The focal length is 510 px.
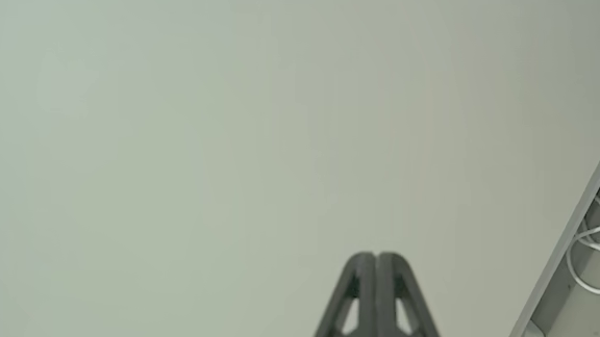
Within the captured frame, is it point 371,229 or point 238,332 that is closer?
point 371,229

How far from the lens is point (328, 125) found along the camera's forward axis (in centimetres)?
71.8

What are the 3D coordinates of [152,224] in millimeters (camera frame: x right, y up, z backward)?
(-217, -85, -792)

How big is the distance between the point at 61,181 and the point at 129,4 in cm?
27.0

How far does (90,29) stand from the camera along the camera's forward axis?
693 millimetres

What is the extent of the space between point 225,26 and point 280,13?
0.071 metres

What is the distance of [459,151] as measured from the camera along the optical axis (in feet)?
2.358

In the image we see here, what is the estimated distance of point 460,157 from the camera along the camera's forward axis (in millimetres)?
722

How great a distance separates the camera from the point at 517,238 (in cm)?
76.5

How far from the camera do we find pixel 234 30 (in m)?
0.682

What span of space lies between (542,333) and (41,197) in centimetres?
86.0

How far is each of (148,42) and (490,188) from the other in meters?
0.504

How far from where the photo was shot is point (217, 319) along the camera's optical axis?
85.7 cm

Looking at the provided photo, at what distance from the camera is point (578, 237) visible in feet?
2.629

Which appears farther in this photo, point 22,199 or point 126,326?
point 126,326

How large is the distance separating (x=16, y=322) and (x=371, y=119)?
2.204 feet

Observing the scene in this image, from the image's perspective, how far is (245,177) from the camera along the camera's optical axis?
75.6 cm

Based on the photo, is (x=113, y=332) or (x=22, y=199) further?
(x=113, y=332)

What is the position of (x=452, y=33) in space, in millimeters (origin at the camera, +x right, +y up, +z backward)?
(195, 174, -662)

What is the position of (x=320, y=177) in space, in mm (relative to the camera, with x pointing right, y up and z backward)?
(29, -13, -748)

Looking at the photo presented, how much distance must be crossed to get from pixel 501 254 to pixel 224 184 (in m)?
0.444
